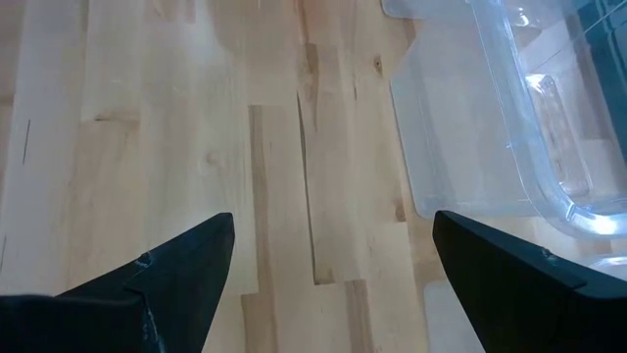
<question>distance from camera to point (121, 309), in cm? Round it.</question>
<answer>It's about 5 cm away.</answer>
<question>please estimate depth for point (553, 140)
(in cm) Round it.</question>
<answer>Somewhere near 34 cm.</answer>
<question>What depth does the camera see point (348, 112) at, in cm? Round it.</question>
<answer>About 30 cm.</answer>
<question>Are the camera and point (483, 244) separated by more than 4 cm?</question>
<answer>Yes</answer>
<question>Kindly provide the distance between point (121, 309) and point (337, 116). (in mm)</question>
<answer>I'd say 258 mm.</answer>
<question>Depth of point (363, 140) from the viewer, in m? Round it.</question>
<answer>Roughly 0.29 m.</answer>
